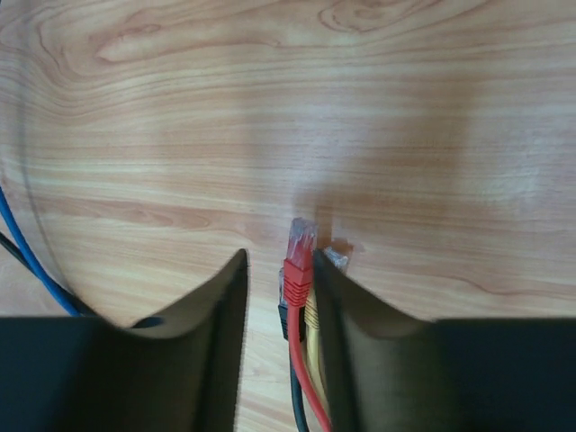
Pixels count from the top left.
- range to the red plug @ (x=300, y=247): 16 centimetres
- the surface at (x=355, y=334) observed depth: 7 centimetres
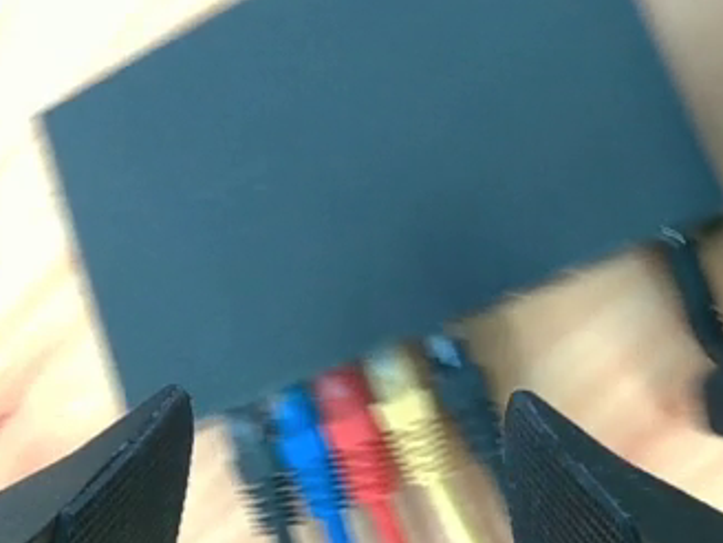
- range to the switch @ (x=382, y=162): 21 centimetres
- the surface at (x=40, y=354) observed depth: 27 centimetres
